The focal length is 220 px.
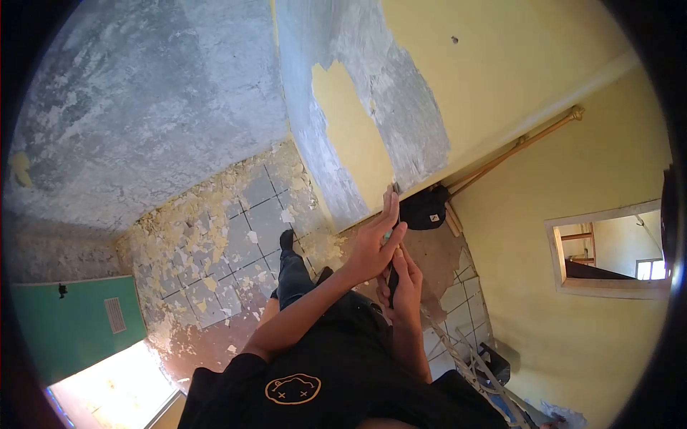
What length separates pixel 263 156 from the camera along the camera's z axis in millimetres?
1539

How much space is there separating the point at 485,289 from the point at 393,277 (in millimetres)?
4270

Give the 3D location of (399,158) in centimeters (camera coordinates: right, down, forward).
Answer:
(8.6, -9.0, 31.1)

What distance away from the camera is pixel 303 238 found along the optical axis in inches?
60.21

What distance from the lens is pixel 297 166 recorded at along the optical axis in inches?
61.83

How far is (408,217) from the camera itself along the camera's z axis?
1.460 meters

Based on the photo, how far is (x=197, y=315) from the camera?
1.366 m

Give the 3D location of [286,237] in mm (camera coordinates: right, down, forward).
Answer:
(-374, 127, 1492)

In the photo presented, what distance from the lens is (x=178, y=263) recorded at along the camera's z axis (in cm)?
138.9

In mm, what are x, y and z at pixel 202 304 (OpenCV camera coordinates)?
(-1076, 668, 1382)

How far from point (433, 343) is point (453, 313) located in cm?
30.5

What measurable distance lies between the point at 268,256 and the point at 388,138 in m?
1.367

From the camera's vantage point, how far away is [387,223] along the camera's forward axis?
33.9 centimetres

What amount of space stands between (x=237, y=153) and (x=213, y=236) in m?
0.638

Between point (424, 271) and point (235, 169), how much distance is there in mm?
1614

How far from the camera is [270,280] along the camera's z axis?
1458 mm

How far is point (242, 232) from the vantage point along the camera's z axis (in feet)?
4.800

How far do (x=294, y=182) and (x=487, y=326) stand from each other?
2095 mm
